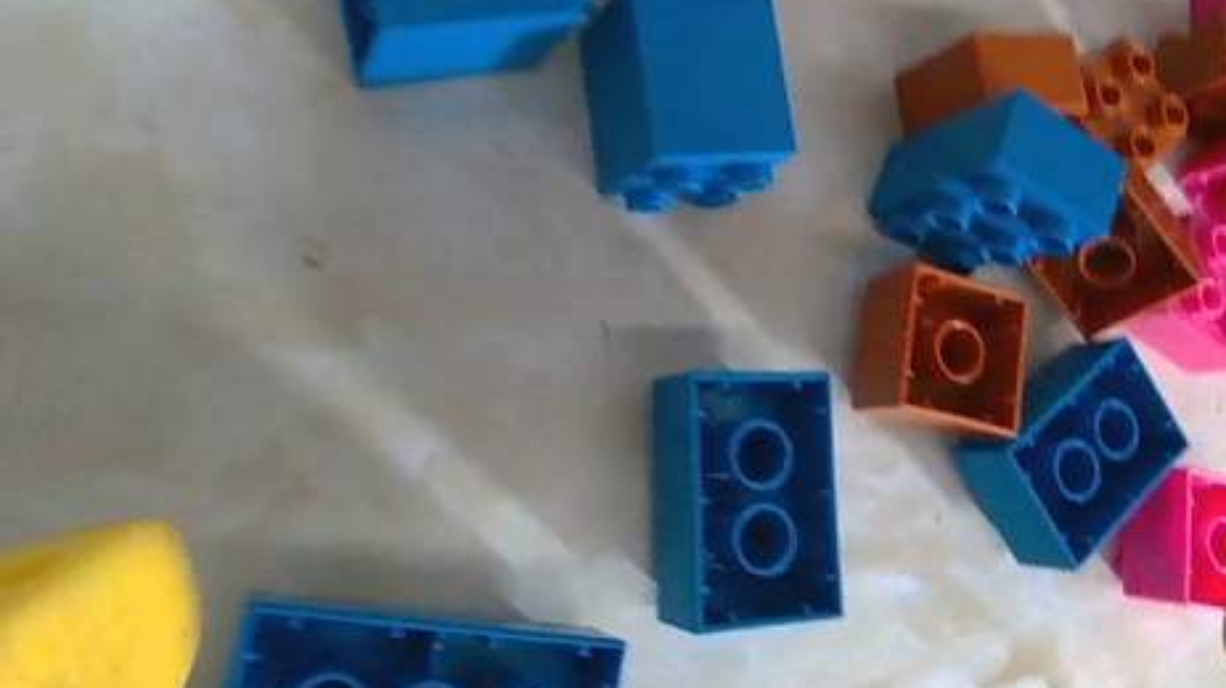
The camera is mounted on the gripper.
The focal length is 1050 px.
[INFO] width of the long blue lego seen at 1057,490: 3.5 cm
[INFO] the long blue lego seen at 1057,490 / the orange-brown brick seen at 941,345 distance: 4.1 cm
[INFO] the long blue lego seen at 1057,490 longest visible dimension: 5.1 cm
